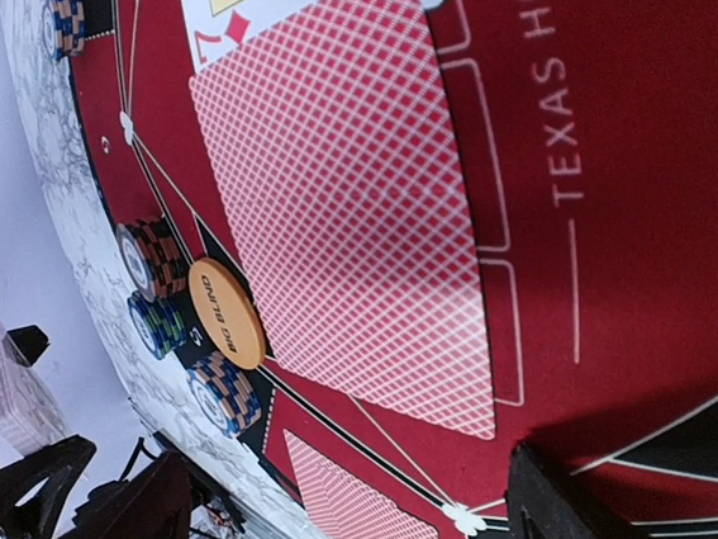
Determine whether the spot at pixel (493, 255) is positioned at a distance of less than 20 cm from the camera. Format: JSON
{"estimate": true}
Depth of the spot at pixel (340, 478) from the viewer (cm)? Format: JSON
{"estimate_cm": 16.9}
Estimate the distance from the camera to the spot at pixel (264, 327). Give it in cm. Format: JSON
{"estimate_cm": 15.5}
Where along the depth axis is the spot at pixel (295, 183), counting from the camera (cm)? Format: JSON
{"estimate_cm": 11.0}
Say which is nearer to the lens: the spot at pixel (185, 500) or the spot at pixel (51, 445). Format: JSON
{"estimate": "spot at pixel (185, 500)"}
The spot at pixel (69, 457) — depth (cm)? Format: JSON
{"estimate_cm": 14.3}
